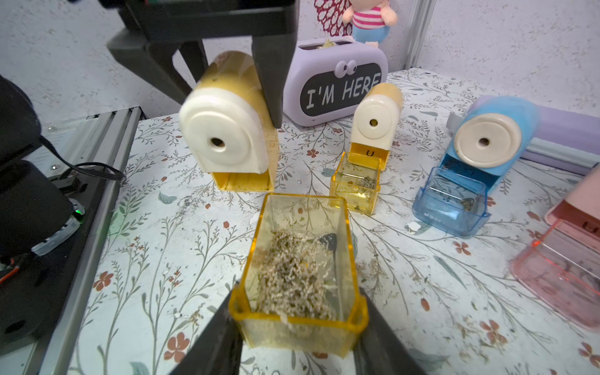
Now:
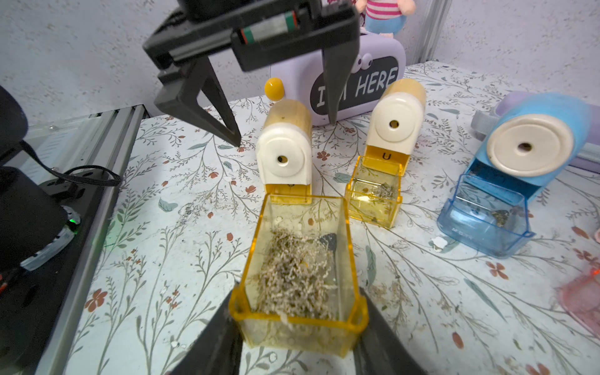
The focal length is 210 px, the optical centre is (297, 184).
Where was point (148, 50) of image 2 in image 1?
moved
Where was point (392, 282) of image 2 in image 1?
[371, 259]
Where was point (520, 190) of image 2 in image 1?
[483, 180]
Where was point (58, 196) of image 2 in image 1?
[63, 190]
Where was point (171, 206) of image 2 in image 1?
[170, 199]
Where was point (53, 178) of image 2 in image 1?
[57, 174]
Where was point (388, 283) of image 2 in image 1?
[368, 260]
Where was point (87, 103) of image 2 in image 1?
[85, 105]
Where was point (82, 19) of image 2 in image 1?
[83, 25]
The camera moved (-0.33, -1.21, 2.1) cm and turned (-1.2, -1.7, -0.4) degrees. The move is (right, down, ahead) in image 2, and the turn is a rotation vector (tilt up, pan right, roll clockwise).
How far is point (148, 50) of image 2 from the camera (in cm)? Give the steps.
Match in image 1: it moved, so can't triangulate
Estimated depth ≈ 11.4 cm
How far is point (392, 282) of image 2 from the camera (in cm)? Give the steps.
Match in image 1: (371, 259)
Lens distortion: small, but non-square pixels can throw off triangulation
Estimated depth ≈ 16.2 cm
